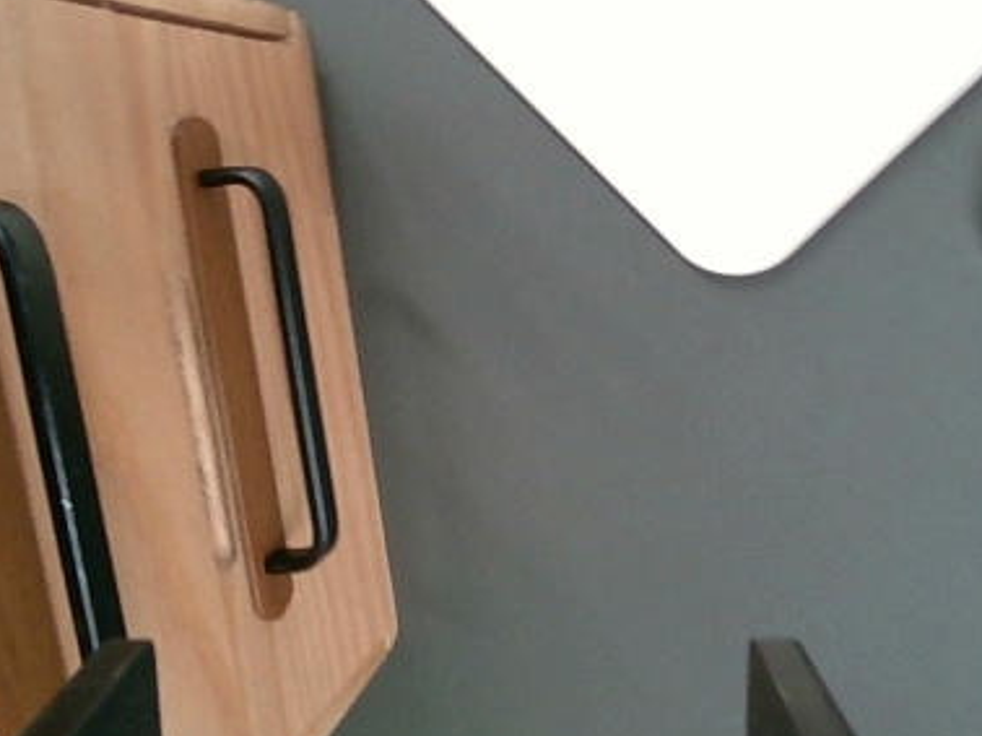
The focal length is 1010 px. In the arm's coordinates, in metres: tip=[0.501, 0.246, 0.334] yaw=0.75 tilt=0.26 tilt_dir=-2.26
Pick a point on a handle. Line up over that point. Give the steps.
Handle: pixel (1, 222)
Going straight down, the gripper lands at: (674, 306)
Offset right in the image: about -0.146 m
Offset up in the image: about 0.062 m
Image right, in the arm's axes = (cos(yaw), sin(yaw)) = (cos(0.75), sin(0.75)) = (0.732, 0.682)
Image up, in the arm's axes = (-sin(yaw), cos(yaw)) = (-0.682, 0.732)
Move = offset right * image right + offset up * image up = -0.146 * (0.732, 0.682) + 0.062 * (-0.682, 0.732) = (-0.149, -0.054) m
New position = tip + move = (0.501, 0.246) + (-0.149, -0.054) = (0.352, 0.192) m
Length of the move = sqrt((-0.149)^2 + (-0.054)^2) = 0.158 m
Lined up to begin with (within 0.02 m)? 0.158 >= 0.02, so no
